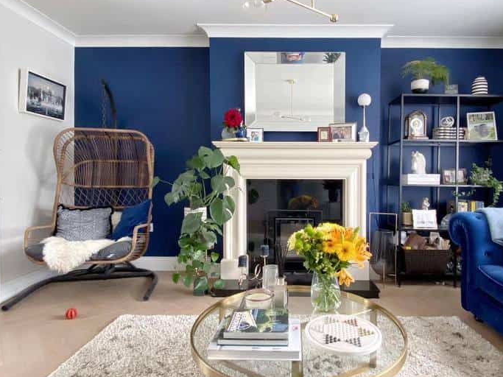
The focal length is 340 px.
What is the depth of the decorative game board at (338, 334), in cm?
135.1
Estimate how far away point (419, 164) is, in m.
3.525
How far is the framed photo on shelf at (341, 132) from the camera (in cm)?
335.7
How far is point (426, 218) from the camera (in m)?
3.395
